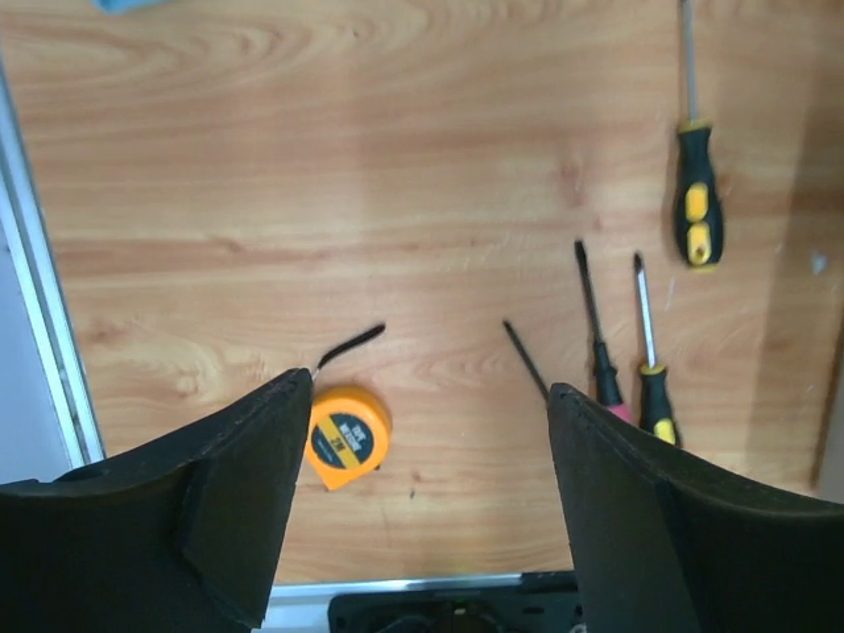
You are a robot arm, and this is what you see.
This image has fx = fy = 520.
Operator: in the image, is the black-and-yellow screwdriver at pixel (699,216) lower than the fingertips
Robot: no
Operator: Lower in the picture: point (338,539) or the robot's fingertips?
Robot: point (338,539)
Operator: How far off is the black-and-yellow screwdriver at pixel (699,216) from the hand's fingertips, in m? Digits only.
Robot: 0.224
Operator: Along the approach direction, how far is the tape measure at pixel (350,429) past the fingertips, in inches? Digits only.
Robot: 3.0
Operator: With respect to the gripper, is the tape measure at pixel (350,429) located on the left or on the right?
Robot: left
